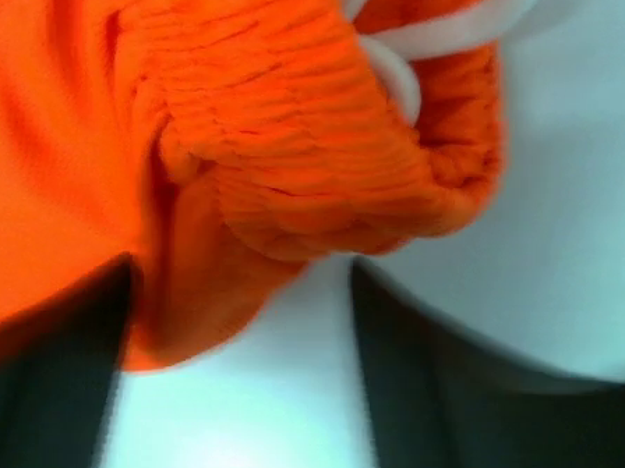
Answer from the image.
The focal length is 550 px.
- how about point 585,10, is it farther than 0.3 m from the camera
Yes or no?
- no
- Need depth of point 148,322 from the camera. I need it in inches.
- 5.5 in
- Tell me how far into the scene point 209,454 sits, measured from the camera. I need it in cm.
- 22.1 cm
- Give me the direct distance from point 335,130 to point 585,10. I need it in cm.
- 6.4 cm
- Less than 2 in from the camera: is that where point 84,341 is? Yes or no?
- no
